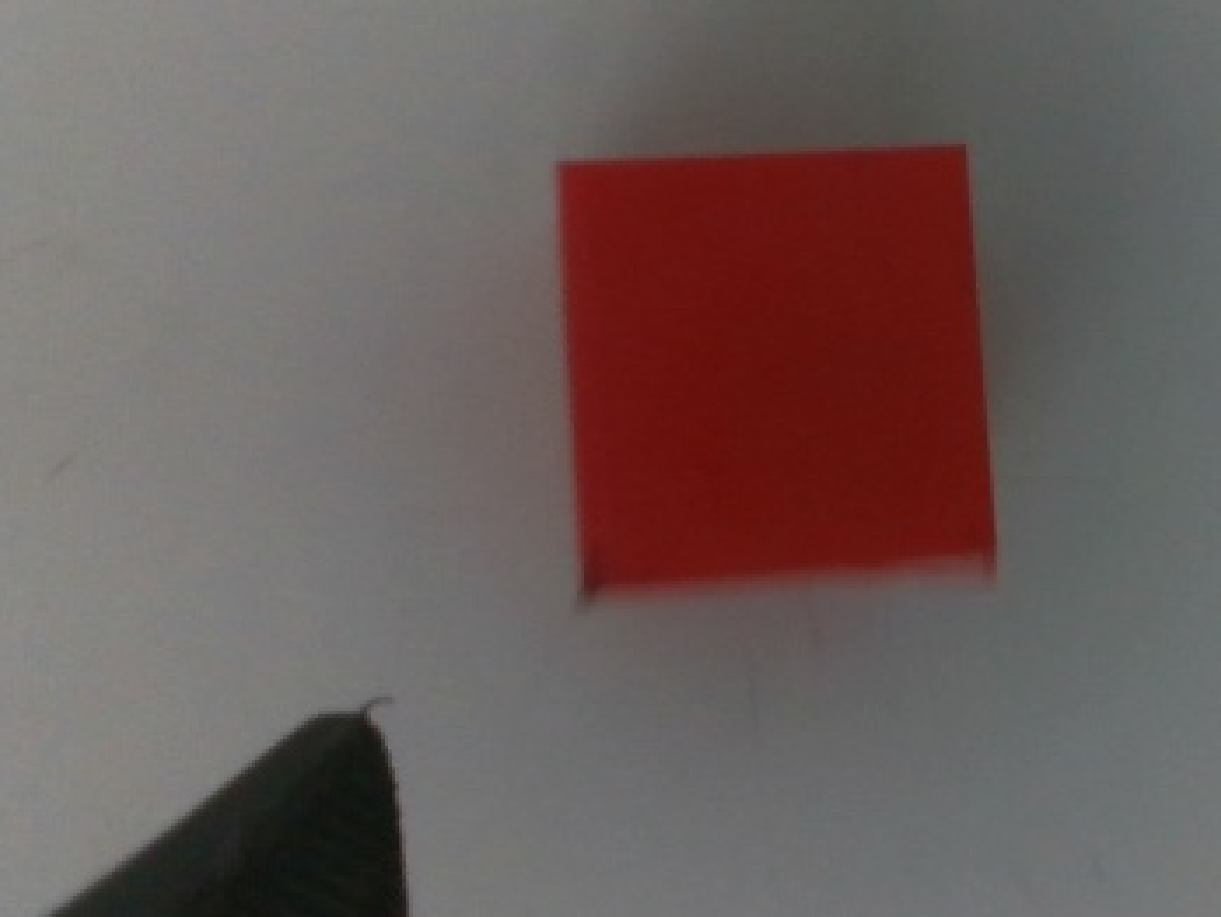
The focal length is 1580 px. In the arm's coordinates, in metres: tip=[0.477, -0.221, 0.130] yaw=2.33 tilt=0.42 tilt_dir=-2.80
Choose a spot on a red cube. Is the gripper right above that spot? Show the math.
Red cube: at (771, 271)
Going straight down, the gripper lands at: (731, 617)
Offset right in the picture ≈ 0.002 m
Offset up in the picture ≈ 0.047 m
Picture right, in the arm's axes = (cos(yaw), sin(yaw)) = (cos(2.33), sin(2.33)) = (-0.688, 0.725)
Picture up, in the arm's axes = (-sin(yaw), cos(yaw)) = (-0.725, -0.688)
Move = offset right * picture right + offset up * picture up = 0.002 * (-0.688, 0.725) + 0.047 * (-0.725, -0.688) = (-0.035, -0.031) m
Target = tip + move = (0.477, -0.221) + (-0.035, -0.031) = (0.442, -0.252) m
Distance to move = sqrt((-0.035)^2 + (-0.031)^2) = 0.047 m
Lined up (within 0.02 m)? 0.047 >= 0.02, so no
